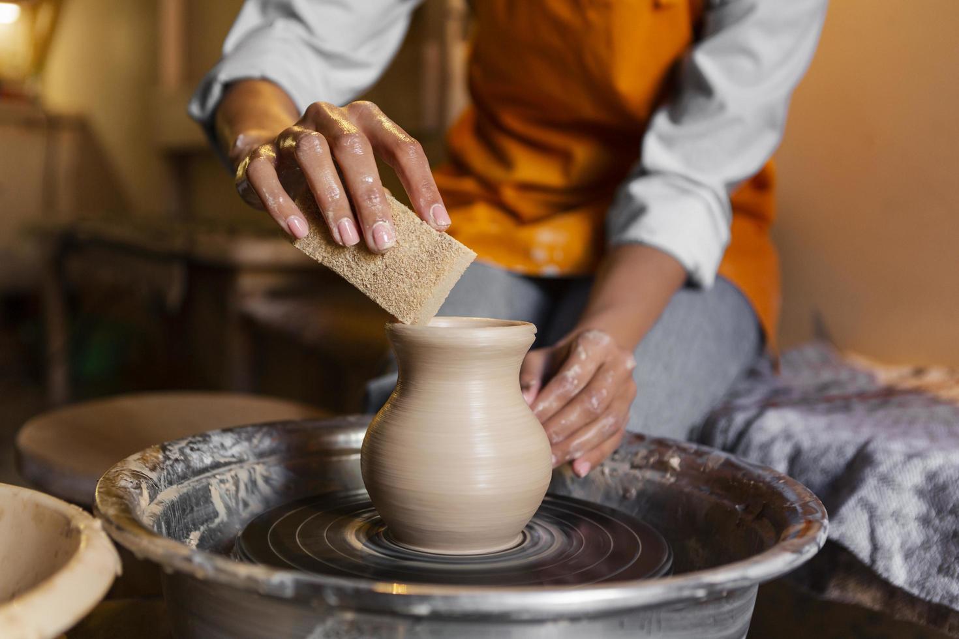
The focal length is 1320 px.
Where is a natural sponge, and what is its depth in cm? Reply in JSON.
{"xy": [391, 269], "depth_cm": 94.3}
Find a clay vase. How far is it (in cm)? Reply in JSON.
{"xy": [456, 438], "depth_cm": 92.8}
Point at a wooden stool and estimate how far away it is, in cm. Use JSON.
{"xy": [128, 432], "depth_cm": 153.7}
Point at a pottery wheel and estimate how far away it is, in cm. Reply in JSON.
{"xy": [526, 563], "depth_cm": 93.6}
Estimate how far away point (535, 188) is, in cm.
148.0
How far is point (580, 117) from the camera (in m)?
1.447
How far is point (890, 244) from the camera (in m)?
1.593
